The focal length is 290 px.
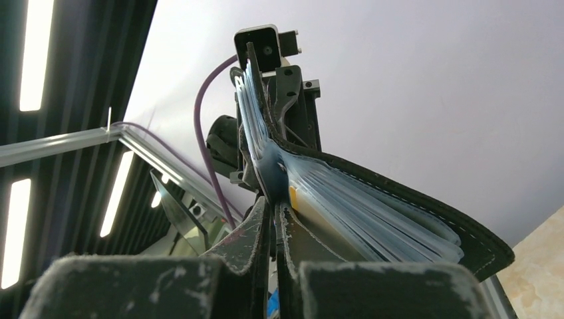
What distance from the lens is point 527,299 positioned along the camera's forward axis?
1.378 ft

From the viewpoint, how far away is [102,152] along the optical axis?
2520 mm

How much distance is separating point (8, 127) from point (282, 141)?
87.80 inches

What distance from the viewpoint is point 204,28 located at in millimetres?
667

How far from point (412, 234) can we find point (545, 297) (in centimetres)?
45.0

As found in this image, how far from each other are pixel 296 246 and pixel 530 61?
0.591 m

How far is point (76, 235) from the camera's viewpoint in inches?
112.64

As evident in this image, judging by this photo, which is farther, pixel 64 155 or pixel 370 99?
pixel 64 155

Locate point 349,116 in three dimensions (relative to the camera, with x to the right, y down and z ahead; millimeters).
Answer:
(141, -94, 606)

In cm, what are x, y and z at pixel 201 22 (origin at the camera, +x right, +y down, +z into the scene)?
(-18.7, -32.3, 66.5)

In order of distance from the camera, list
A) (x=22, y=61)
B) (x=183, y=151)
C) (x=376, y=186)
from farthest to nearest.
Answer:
(x=22, y=61), (x=183, y=151), (x=376, y=186)

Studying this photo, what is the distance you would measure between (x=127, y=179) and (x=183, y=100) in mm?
2771

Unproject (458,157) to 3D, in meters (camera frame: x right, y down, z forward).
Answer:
(0.340, -0.008, 0.550)

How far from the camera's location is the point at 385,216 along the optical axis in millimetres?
119

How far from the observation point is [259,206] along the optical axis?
4.89 inches

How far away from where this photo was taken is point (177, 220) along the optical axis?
28.84 inches

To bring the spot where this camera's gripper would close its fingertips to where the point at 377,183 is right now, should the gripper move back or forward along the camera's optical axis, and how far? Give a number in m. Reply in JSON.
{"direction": "back", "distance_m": 0.032}

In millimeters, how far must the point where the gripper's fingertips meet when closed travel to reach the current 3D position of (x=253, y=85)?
65

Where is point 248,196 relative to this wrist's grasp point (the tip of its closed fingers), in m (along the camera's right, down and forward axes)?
(-0.084, 0.070, 0.597)

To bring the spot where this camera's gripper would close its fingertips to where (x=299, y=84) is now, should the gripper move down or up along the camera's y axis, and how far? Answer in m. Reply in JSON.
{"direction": "up", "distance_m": 0.084}

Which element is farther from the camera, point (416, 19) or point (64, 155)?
point (64, 155)

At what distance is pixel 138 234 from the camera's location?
13.409 feet

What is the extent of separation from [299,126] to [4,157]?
68.5 cm

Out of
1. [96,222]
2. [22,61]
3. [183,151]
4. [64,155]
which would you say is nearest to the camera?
[183,151]

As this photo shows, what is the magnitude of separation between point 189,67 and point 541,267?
0.788 metres

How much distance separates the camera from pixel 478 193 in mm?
555

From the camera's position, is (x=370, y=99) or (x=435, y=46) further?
(x=370, y=99)
